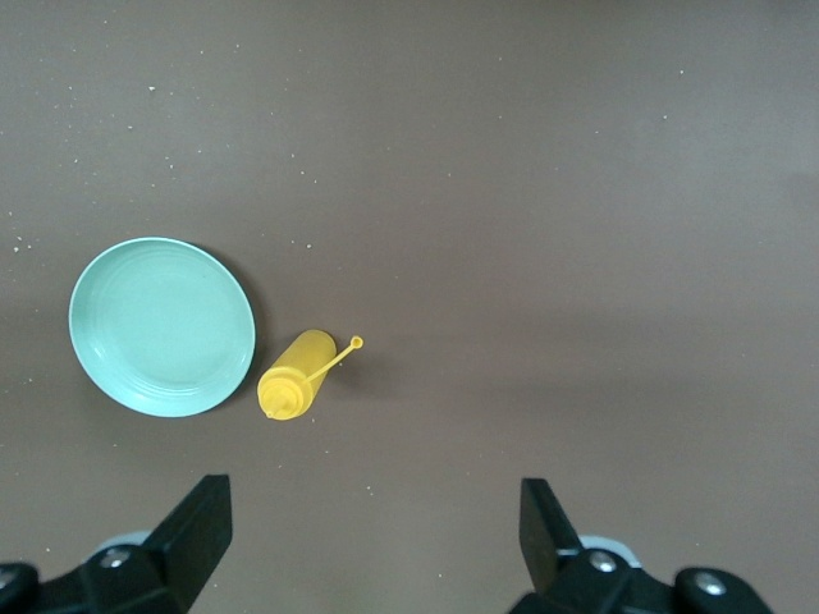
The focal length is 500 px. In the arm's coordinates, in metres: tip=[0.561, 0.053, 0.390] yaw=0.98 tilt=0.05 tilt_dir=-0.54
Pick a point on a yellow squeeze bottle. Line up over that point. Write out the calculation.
Yellow squeeze bottle: at (291, 383)
Where the gripper would land: (398, 303)
Offset right in the picture: about -0.086 m
Offset up in the picture: about -0.042 m
Picture right, in the arm's axes = (cos(yaw), sin(yaw)) = (cos(0.98), sin(0.98)) = (0.557, 0.830)
Picture up, in the arm's axes = (-sin(yaw), cos(yaw)) = (-0.830, 0.557)
Move = offset right * picture right + offset up * picture up = -0.086 * (0.557, 0.830) + (-0.042) * (-0.830, 0.557) = (-0.013, -0.095) m
Target = tip + move = (0.561, 0.053) + (-0.013, -0.095) = (0.548, -0.042) m
Distance to move = sqrt((-0.013)^2 + (-0.095)^2) = 0.096 m
Already lined up (within 0.02 m)? 0.096 >= 0.02, so no
